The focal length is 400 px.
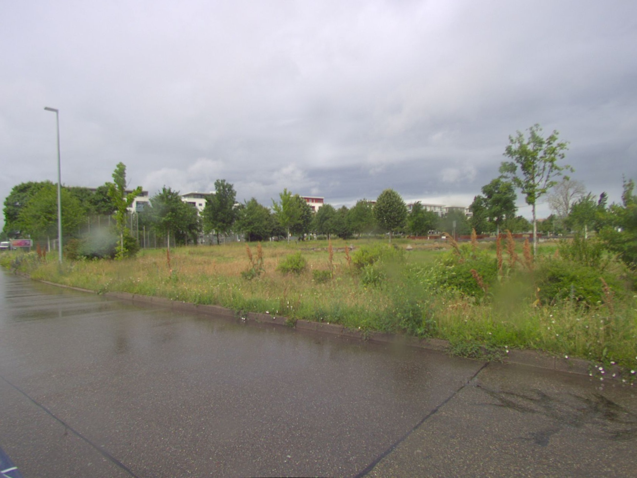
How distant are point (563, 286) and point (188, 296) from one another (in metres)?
7.87

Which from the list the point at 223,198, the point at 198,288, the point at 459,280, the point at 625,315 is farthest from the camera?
the point at 223,198

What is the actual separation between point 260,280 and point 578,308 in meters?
6.83

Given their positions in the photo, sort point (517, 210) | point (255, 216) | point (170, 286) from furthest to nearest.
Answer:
1. point (255, 216)
2. point (517, 210)
3. point (170, 286)

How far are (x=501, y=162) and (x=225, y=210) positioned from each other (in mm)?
40759

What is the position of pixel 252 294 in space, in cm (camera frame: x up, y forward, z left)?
(-127, 927, 157)

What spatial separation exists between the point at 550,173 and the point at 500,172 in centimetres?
185

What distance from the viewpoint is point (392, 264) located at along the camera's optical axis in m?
10.6

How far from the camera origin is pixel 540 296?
7.02 m

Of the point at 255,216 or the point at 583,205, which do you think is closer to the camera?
the point at 583,205

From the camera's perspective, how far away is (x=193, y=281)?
1135 cm

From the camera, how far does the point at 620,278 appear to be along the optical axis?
681 centimetres

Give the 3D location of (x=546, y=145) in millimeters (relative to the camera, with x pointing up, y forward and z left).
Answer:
(3740, 17149, -9406)

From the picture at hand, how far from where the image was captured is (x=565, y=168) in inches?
681

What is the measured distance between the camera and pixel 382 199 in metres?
55.8

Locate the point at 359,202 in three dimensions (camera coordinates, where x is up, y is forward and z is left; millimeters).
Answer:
(6120, 69676, -7022)

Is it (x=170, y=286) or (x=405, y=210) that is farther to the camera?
(x=405, y=210)

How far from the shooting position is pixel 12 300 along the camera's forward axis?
11309mm

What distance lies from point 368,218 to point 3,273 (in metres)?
51.0

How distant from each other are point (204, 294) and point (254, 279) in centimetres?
239

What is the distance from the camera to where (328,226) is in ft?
254

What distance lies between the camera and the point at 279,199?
153 feet

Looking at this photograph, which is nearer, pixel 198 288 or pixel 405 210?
pixel 198 288
